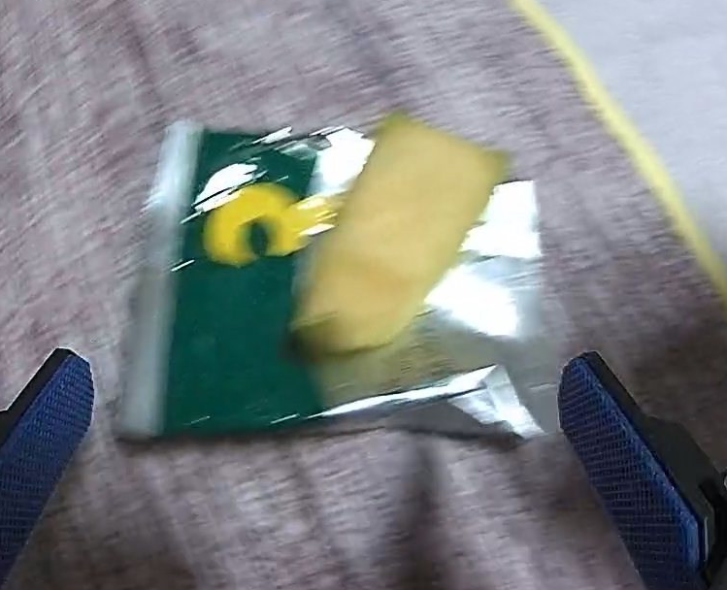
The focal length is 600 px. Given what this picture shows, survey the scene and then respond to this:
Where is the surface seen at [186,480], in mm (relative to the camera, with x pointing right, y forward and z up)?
(-46, 151, -52)

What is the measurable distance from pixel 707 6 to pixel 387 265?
0.259 meters

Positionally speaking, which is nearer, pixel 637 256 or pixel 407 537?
pixel 407 537

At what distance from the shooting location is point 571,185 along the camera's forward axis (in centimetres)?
20.4

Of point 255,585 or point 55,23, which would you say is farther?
point 55,23

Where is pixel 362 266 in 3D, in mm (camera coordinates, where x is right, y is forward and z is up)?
(0, 164, 8)

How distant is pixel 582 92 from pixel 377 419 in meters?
0.156

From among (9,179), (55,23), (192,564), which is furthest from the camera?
(55,23)

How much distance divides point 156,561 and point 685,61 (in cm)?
29.5

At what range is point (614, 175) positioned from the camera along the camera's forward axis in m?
0.210

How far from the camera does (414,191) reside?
0.581 ft

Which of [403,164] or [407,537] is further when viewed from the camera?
[403,164]

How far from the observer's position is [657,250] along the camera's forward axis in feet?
0.657

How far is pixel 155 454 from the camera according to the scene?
0.152 metres

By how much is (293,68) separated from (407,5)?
61 mm

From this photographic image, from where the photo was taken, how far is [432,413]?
16.4 cm

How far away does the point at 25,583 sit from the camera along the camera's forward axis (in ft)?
0.434

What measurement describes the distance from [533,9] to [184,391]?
0.213 meters

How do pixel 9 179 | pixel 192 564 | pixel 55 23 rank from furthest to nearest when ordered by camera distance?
pixel 55 23 → pixel 9 179 → pixel 192 564

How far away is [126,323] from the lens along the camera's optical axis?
163mm

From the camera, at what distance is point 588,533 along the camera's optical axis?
0.162 metres

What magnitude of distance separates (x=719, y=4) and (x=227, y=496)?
0.345 metres

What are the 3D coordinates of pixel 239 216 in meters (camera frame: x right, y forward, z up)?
(-0.037, 0.174, 0.023)
